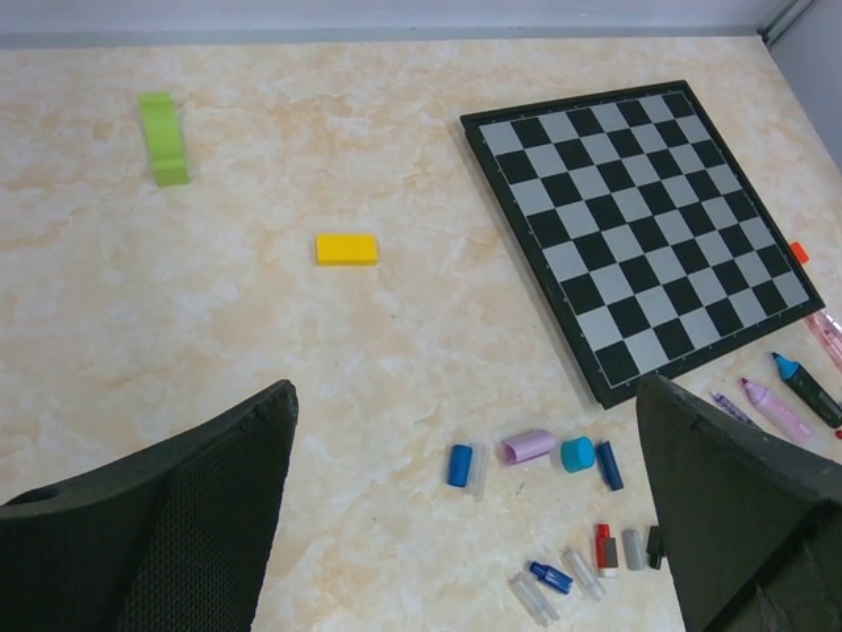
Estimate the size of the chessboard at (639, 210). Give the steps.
Physical size ≈ 31.2 cm
Opposite edges: (583, 98), (713, 358)
Apparent size = sqrt((713 - 583)^2 + (358 - 98)^2) = 291 px
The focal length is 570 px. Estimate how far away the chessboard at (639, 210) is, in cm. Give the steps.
Distance from the camera = focal length * physical size / apparent size = 570 * 31.2 / 291 = 61.1 cm
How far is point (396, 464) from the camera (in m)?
0.444
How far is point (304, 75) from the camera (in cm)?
55.6
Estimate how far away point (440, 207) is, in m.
0.544
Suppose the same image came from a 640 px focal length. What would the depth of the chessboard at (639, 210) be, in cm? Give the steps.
Distance from the camera = focal length * physical size / apparent size = 640 * 31.2 / 291 = 68.6 cm
